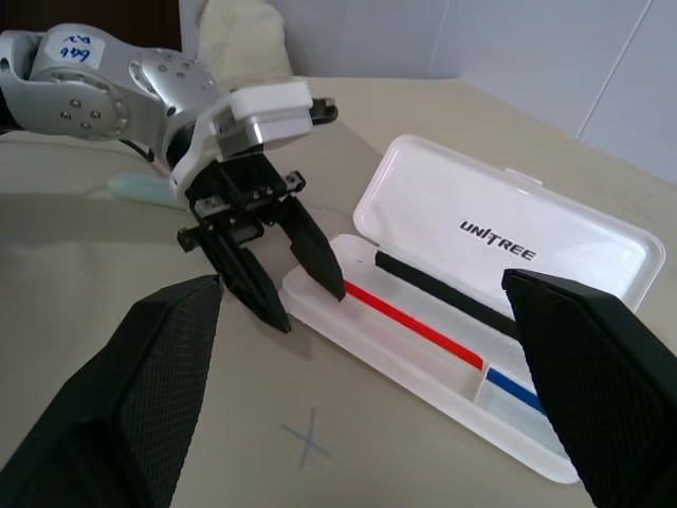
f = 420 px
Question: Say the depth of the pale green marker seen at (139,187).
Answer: It's roughly 14.0 inches from the lens.

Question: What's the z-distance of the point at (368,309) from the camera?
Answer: Its depth is about 10.7 inches.

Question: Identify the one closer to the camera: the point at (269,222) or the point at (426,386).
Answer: The point at (426,386) is in front.

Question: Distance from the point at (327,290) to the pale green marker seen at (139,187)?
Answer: I get 7.7 inches.

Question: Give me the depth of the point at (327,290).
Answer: 11.0 inches from the camera.

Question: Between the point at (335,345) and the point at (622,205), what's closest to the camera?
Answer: The point at (335,345), by the look of it.

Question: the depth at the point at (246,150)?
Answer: Looks like 8.2 inches.

